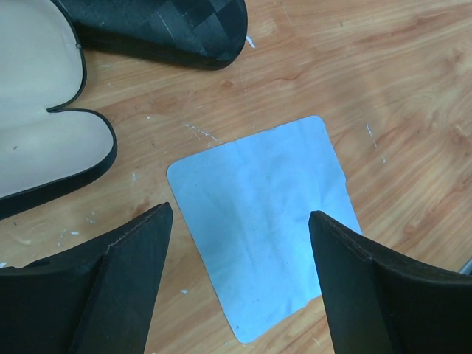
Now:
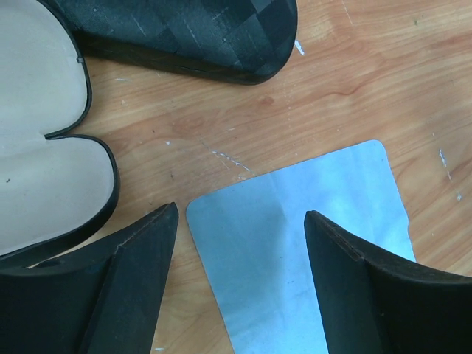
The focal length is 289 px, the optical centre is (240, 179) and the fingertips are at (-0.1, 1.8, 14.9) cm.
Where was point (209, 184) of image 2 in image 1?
[184, 151]
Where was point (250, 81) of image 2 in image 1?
[213, 66]
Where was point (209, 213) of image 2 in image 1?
[186, 173]
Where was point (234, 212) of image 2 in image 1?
[206, 172]
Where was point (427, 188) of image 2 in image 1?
[358, 153]
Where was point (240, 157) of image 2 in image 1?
[208, 129]
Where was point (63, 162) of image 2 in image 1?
[64, 131]
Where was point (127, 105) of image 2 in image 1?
[113, 87]
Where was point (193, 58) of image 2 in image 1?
[168, 46]
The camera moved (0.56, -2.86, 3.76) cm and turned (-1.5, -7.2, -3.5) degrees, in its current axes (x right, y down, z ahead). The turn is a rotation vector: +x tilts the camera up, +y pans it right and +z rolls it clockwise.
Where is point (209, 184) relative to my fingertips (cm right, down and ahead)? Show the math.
Same point in image 1: (184, 151)
Lens distortion: small
Without the rotation = (184, 151) rotated by (1.5, 7.2, 3.5) degrees = (223, 142)
Shift in y = 142 - 184 = -42 px
Pixels from centre = 142 - 179 = -37 px
Depth = (focal length · move down - pixels from centre · move ahead) / shift = (289 · (-2.86) - (-37) · 3.76) / (-42) = (-826.54 - (-139.12)) / (-42) = -687.42 / (-42) = 16.4 cm
Right of the camera = (x - centre x) · depth / focal length = (209 - 240) · 16.4 / 289 = -1.8 cm
Down from the camera = (y - centre y) · depth / focal length = (184 - 179) · 16.4 / 289 = 0.3 cm
Offset = (right, down, depth) - fingertips = (-1.8, 0.3, 16.4) - (-0.1, 1.8, 14.9) = (-1.7, -1.5, 1.5) cm
Between the fingers? no
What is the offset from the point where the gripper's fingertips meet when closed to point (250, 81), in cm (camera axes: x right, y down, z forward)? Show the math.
Same point in image 1: (213, 66)
Lens distortion: small
Without the rotation = (213, 66) rotated by (1.5, 7.2, 3.5) degrees = (257, 57)
Shift in y = 57 - 81 = -24 px
Pixels from centre = 57 - 179 = -122 px
Depth = (focal length · move down - pixels from centre · move ahead) / shift = (289 · (-2.86) - (-122) · 3.76) / (-24) = (-826.54 - (-458.72)) / (-24) = -367.82 / (-24) = 15.3 cm
Right of the camera = (x - centre x) · depth / focal length = (250 - 240) · 15.3 / 289 = 0.5 cm
Down from the camera = (y - centre y) · depth / focal length = (81 - 179) · 15.3 / 289 = -5.2 cm
Offset = (right, down, depth) - fingertips = (0.5, -5.2, 15.3) - (-0.1, 1.8, 14.9) = (0.6, -7.0, 0.4) cm
Between the fingers? no
